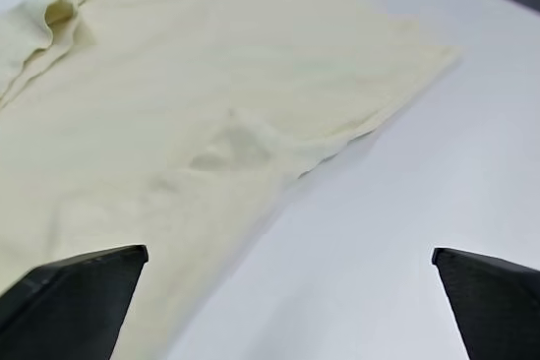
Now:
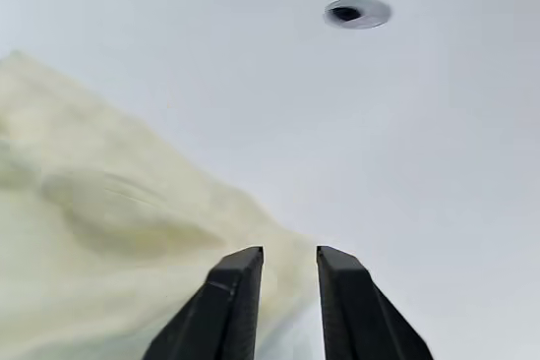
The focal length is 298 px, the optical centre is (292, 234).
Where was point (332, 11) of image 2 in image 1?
out of view
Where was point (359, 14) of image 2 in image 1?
out of view
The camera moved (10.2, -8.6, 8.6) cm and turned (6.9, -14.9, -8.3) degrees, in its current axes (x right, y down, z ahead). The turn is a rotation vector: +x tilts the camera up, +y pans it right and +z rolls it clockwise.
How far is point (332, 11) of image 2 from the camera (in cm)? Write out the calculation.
Same point in image 1: out of view, so can't triangulate
Depth by eye ≈ 27.0 cm
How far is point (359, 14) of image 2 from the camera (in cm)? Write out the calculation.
Same point in image 1: out of view, so can't triangulate
Depth by eye ≈ 26.5 cm
